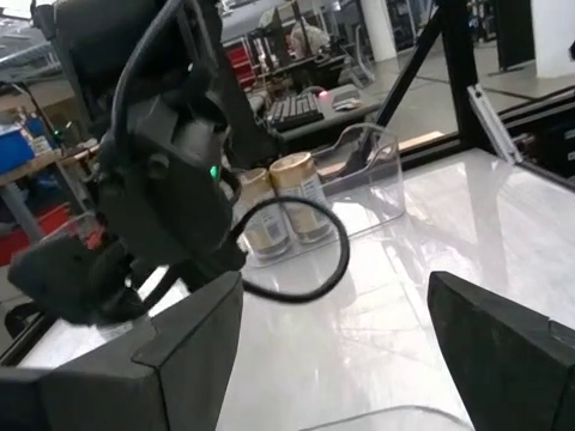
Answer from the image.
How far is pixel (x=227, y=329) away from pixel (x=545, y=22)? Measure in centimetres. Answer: 440.4 cm
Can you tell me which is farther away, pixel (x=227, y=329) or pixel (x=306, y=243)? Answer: pixel (x=306, y=243)
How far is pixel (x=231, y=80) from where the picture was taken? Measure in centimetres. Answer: 56.1 cm
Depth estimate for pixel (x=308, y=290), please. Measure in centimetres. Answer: 44.6 cm
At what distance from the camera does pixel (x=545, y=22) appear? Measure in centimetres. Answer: 338.2 cm
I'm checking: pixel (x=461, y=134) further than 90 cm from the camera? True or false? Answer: false
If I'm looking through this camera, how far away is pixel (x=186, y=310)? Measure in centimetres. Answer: 8.0 cm
